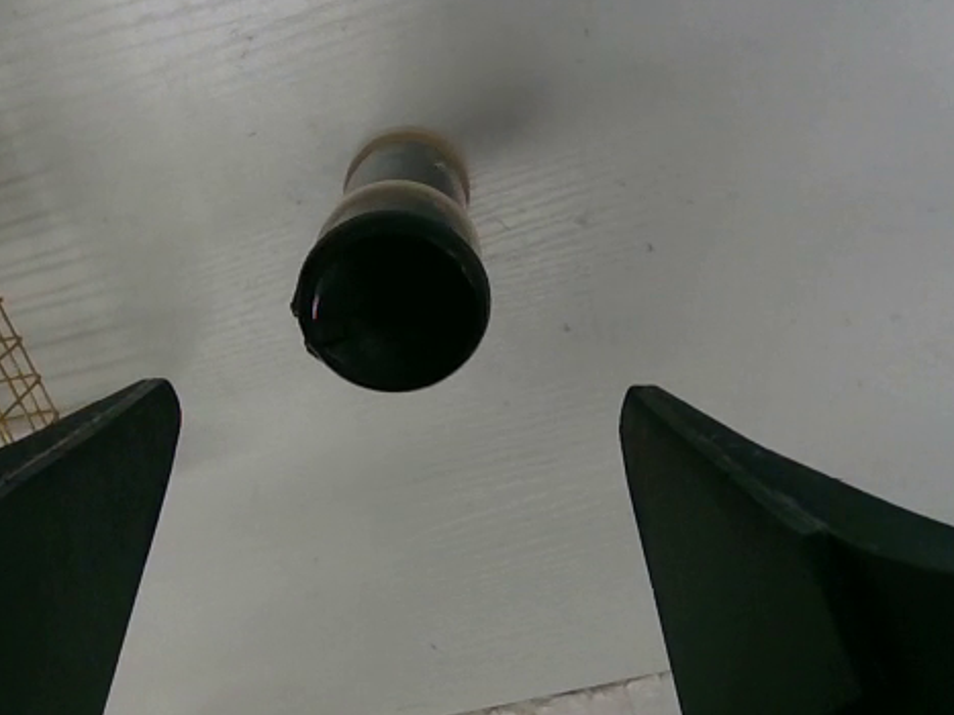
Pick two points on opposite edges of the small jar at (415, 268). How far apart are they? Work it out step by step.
Real span ≈ 3.9 cm
Edge pixels: (322, 225), (491, 304)
Apparent span = √((491 - 322)² + (304 - 225)²) = 187 px
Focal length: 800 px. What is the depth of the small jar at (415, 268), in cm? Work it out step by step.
Distance from the camera = focal length · real span / apparent span = 800 · 3.9 / 187 = 16.7 cm
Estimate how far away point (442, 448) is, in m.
0.300
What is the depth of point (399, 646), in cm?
33.8
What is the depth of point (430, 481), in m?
0.306
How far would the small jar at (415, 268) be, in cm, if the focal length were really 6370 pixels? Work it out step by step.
Distance from the camera = focal length · real span / apparent span = 6370 · 3.9 / 187 = 132.9 cm
